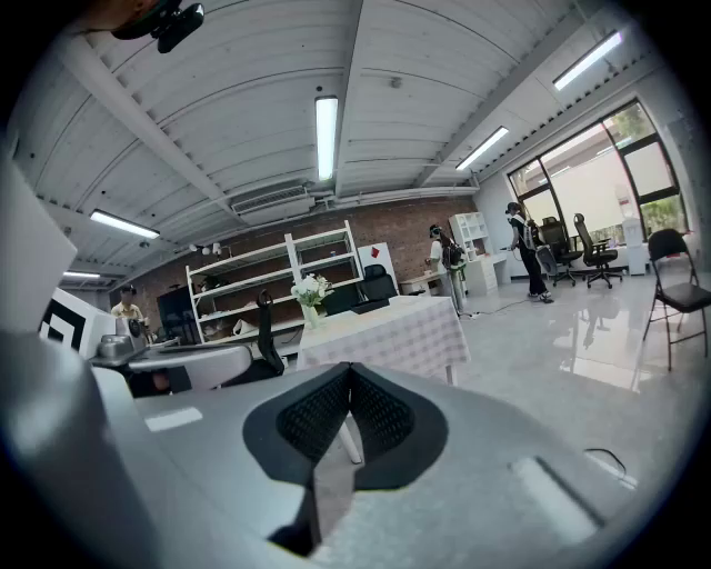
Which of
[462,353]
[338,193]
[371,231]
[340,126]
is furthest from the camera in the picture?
[371,231]

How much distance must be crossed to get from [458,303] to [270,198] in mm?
3578

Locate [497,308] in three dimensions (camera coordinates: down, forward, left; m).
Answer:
(0.433, 2.154, -2.303)

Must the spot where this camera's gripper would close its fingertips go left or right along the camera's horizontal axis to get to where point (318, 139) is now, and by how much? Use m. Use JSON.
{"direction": "left", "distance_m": 0.339}

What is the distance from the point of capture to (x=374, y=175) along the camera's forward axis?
9.545 feet

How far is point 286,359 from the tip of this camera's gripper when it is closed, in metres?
2.615

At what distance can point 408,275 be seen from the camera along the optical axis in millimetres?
3402

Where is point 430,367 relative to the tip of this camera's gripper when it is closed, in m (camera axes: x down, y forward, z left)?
(0.389, 0.653, -0.411)

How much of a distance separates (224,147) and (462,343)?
2.876 metres

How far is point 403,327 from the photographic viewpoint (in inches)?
29.06

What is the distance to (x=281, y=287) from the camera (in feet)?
10.055

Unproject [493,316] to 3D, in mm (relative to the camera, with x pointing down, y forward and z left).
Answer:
(503, 1957, -2034)

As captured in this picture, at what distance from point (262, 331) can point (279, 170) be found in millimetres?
2271

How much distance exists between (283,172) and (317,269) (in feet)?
5.779

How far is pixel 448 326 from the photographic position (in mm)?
798

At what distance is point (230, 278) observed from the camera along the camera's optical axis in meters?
2.915

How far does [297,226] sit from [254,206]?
0.952 m

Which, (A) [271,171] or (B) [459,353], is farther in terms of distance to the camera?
(A) [271,171]

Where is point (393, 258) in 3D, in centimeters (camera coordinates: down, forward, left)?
(-47.2, 340.0, -87.3)

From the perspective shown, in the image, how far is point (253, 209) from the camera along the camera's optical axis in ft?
8.150

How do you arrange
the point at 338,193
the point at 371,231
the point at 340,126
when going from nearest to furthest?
the point at 340,126 → the point at 338,193 → the point at 371,231

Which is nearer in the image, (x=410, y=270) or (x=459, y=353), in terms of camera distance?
(x=459, y=353)

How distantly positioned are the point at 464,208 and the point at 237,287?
548.7cm

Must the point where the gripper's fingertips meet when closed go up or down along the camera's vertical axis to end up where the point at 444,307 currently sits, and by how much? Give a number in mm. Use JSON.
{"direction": "down", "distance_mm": 83}

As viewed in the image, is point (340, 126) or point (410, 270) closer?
point (340, 126)

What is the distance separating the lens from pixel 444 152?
2289 mm

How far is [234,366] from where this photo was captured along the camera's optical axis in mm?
111
